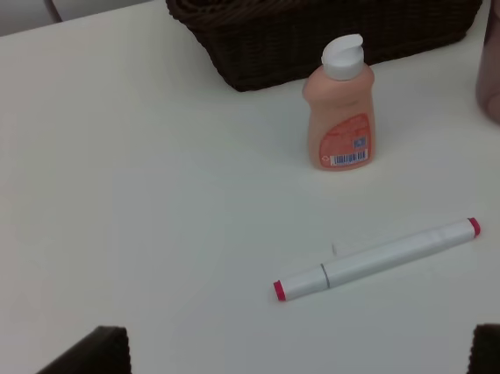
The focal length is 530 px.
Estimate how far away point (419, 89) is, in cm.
49.4
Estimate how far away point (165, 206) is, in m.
0.441
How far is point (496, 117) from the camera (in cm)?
45.4
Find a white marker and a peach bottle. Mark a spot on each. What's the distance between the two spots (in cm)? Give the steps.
White marker: at (378, 259), depth: about 38.4 cm
Peach bottle: at (339, 114), depth: about 39.5 cm
Gap in the image plane: about 11.0 cm
Depth gap = 39.5 - 38.4 = 1.1 cm
Total distance = sqrt(gap in the image plane^2 + depth gap^2) = sqrt(11.0^2 + 1.1^2) = 11.1 cm
